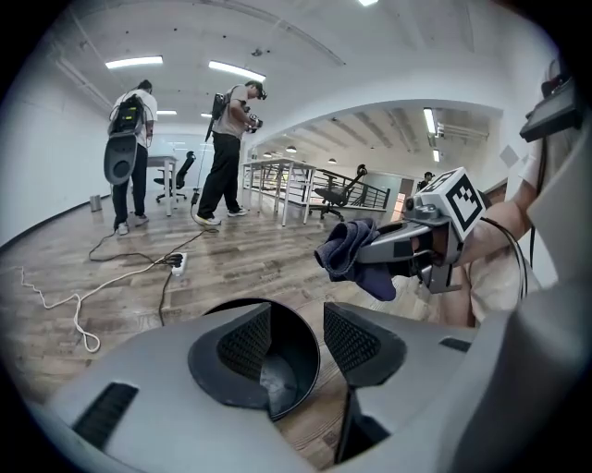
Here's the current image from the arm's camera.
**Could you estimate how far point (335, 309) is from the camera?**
about 8.2 cm

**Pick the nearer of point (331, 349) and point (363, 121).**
point (331, 349)

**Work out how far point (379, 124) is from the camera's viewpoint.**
about 281.5 cm

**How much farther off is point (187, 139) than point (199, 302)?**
about 246.1 cm

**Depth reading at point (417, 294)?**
about 69.2 cm

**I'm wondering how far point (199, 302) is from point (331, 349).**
about 62.7 cm

